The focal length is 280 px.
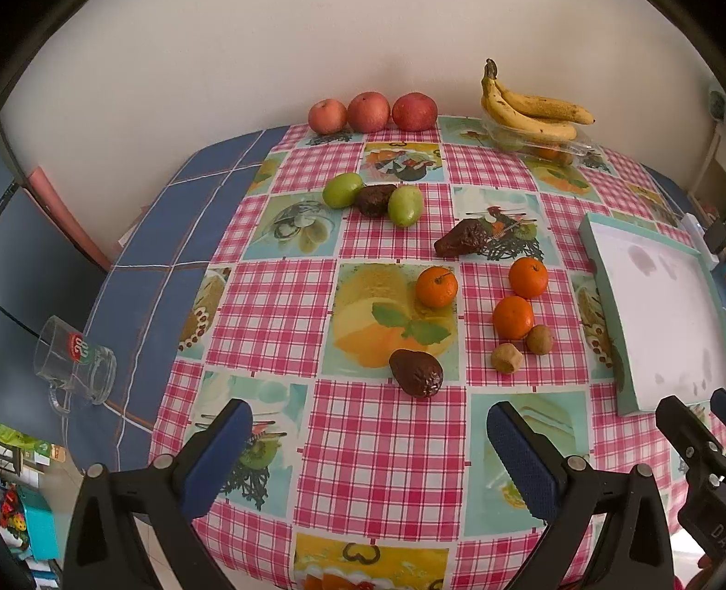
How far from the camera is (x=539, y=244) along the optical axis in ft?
0.890

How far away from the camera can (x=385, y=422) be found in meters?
0.199

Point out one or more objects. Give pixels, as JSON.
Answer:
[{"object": "glass mug", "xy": [74, 362]}]

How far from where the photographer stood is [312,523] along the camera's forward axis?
15.6 centimetres

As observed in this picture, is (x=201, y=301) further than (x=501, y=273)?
Yes

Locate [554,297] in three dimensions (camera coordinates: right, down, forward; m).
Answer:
(0.190, -0.002, 0.236)

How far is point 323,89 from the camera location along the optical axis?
454 mm

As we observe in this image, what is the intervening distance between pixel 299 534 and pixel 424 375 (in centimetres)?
15.7

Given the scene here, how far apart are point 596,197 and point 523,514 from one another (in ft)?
1.371

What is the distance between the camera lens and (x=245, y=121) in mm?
515

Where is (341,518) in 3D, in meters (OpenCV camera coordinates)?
(-0.016, 0.161, 0.157)

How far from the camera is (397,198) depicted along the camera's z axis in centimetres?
28.2

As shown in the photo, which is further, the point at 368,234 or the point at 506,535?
the point at 368,234

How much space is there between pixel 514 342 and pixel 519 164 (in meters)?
0.292

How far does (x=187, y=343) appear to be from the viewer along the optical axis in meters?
0.264

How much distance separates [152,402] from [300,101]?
0.583m

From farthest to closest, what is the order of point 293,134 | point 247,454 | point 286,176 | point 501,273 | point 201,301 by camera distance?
point 293,134 → point 286,176 → point 201,301 → point 501,273 → point 247,454

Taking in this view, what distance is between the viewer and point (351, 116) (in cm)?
41.9
